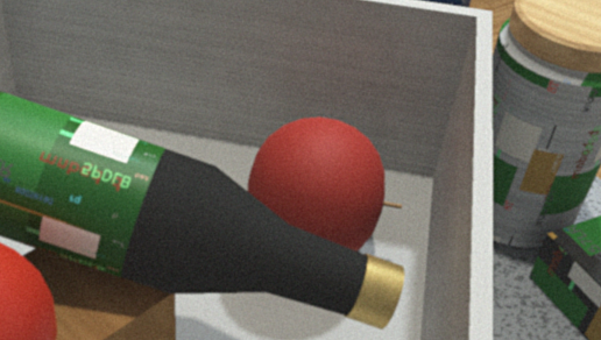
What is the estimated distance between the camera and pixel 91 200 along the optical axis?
1.058 feet

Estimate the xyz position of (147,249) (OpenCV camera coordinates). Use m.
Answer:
(-0.062, 0.032, 0.327)

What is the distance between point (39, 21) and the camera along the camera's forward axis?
506mm

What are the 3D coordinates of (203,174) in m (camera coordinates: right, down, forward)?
(-0.041, 0.002, 0.340)

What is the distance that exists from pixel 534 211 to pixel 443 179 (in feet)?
0.175

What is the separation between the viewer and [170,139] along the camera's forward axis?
0.538m

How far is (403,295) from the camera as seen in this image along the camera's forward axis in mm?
455

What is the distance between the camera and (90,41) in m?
0.509

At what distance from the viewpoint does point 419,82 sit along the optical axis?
490 millimetres

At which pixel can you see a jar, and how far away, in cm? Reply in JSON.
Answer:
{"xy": [559, 101], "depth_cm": 42.0}

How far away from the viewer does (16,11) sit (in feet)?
1.651

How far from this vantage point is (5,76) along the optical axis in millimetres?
522

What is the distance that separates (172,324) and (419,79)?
214 mm

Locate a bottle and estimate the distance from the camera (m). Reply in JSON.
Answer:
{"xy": [100, 198], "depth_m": 0.323}
